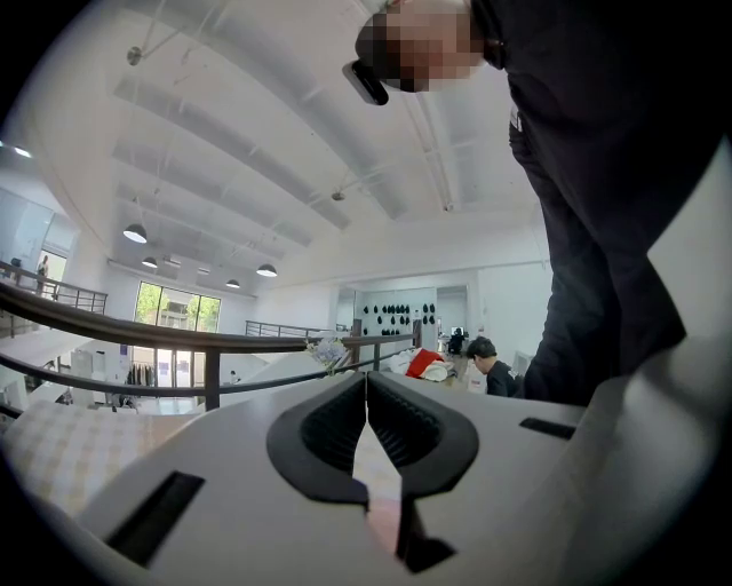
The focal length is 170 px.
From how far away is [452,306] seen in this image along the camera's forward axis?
17.510 ft

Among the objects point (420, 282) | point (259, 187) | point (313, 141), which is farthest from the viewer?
point (420, 282)

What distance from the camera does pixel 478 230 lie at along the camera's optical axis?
277.1cm

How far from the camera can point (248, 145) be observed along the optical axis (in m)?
2.086

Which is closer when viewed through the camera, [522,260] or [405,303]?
[522,260]

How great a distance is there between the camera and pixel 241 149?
6.843ft

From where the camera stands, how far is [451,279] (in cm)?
442.1

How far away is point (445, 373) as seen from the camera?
114.5 cm

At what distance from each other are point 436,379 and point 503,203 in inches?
135.42

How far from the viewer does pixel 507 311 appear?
259.9 cm

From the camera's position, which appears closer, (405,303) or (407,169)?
(407,169)

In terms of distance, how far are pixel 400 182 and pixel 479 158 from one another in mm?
1400

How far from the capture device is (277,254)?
215.64 inches

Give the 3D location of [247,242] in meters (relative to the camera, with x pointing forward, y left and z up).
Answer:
(4.595, 3.576, 1.466)

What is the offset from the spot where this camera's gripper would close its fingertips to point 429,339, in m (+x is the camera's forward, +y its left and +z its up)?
(4.594, -1.826, -1.356)

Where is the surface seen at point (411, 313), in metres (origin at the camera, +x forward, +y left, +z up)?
(5.116, -1.382, -0.690)

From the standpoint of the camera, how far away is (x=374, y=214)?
12.790 ft

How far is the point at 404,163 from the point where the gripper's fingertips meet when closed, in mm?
3119

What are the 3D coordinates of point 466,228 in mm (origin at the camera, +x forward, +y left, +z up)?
(2902, -1894, 1166)

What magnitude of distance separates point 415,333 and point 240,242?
17.512 feet

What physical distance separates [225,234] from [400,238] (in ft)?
15.888

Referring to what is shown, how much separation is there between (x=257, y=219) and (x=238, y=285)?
9.666 ft

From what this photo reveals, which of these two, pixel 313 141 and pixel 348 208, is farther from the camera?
pixel 348 208

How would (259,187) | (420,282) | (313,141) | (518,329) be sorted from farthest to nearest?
(420,282), (259,187), (518,329), (313,141)

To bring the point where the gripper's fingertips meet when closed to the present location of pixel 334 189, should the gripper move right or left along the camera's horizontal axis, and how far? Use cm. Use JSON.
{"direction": "left", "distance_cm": 63.7}

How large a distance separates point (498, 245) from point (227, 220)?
616.8cm

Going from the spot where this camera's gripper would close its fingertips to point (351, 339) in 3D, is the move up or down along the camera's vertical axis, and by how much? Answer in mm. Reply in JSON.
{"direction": "down", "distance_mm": 337}
